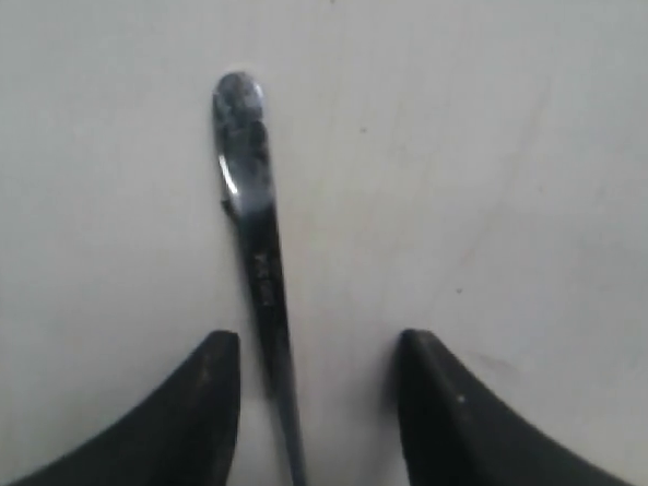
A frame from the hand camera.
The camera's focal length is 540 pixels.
> How far back from the lens is the point at (x=25, y=323)?
About 11.9 cm.
> Give me the range from the camera to the spoon at (x=251, y=249).
About 11.2 cm.
> Which is closer to the camera if you compare the point at (x=50, y=474) and the point at (x=427, y=84)?
The point at (x=50, y=474).
> Depth estimate for the point at (x=570, y=161), please.
About 11.2 cm.
> what is distance of the point at (x=502, y=119) to the camera
About 11.1 cm.
> Based on this photo, what's the distance between the spoon at (x=251, y=249) and the point at (x=502, y=119)?
About 5.8 cm.
> Using depth, how far is the point at (x=61, y=167) from the point at (x=50, y=474)?
About 6.5 cm.
> Looking at this photo, what's the depth of the point at (x=61, y=167)?
About 11.1 cm.
